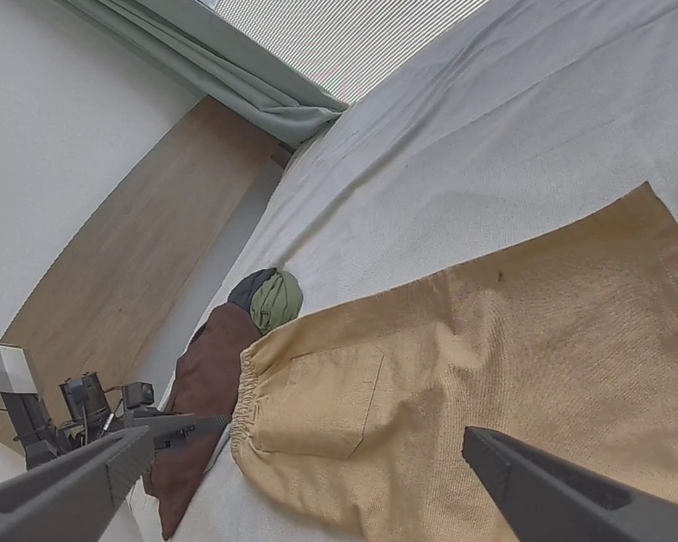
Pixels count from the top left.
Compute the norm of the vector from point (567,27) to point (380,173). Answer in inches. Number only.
15.8
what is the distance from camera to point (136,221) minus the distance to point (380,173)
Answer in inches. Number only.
15.0
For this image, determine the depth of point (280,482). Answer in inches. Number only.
11.9
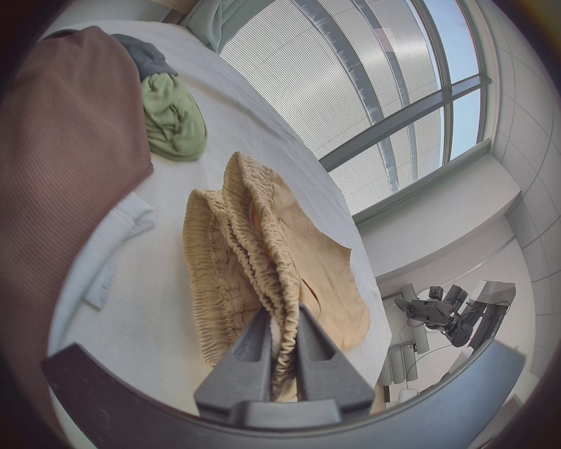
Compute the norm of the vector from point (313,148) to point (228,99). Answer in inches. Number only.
46.5
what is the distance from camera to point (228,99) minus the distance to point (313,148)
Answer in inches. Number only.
-40.1
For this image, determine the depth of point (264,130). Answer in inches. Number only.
16.5
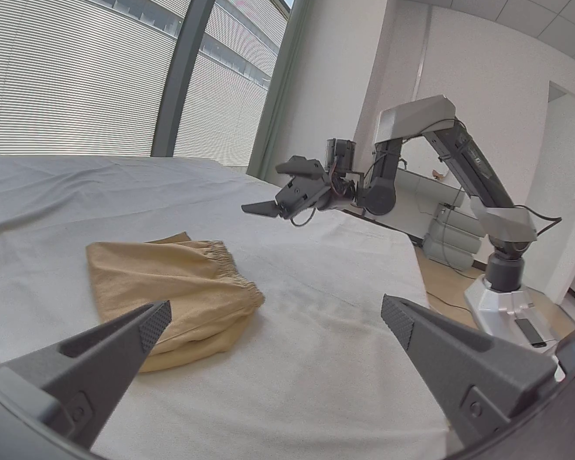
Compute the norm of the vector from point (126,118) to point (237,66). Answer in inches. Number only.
38.2
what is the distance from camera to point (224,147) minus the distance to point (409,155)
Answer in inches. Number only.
-22.1
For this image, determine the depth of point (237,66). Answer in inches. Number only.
57.4
